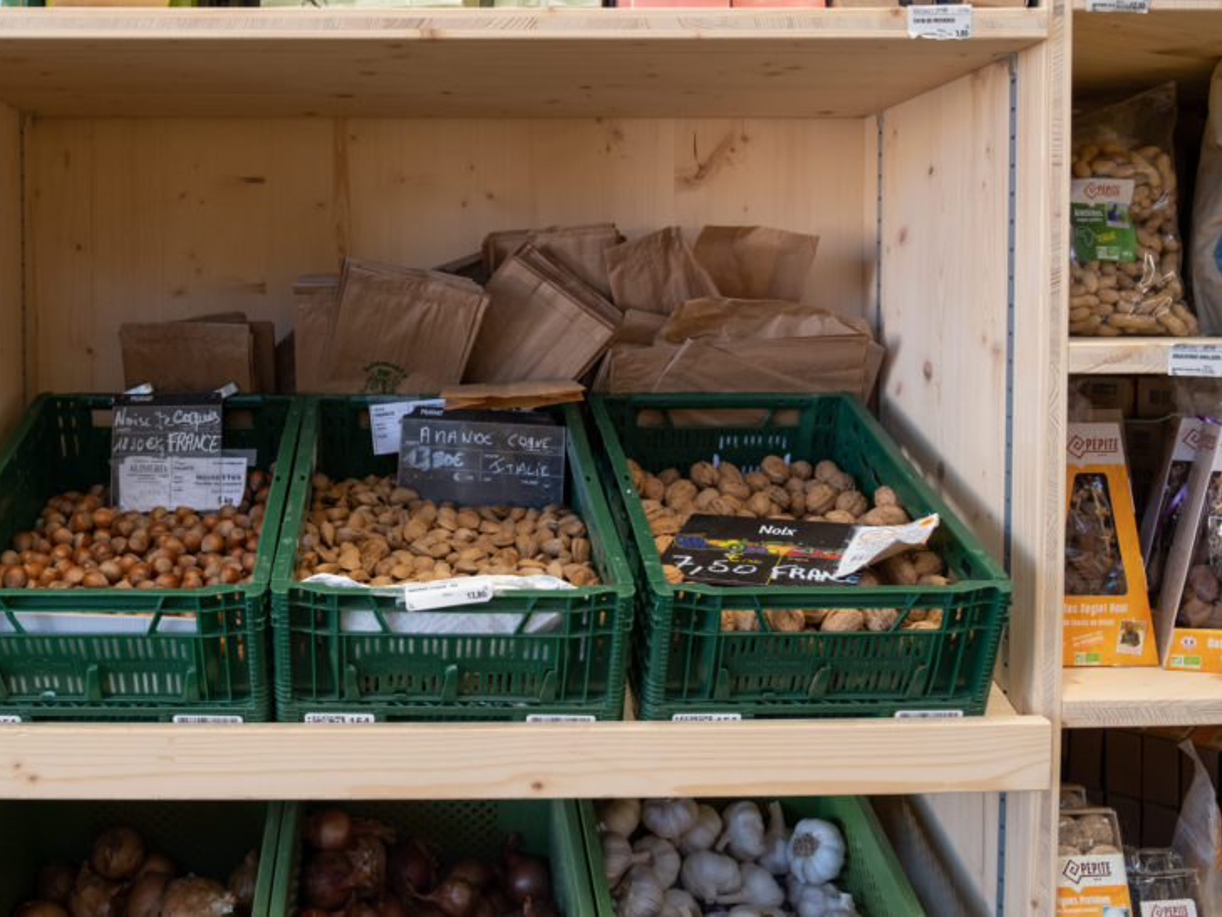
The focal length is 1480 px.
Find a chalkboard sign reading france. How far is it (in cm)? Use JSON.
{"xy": [758, 552], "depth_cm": 163.3}
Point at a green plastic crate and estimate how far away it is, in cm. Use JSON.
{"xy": [812, 654], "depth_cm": 155.5}
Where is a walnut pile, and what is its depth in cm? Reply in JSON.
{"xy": [790, 503], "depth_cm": 183.5}
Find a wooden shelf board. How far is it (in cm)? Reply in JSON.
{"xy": [451, 761], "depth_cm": 156.0}
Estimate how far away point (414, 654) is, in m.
1.55
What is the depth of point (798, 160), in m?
2.10
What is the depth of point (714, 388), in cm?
196.0
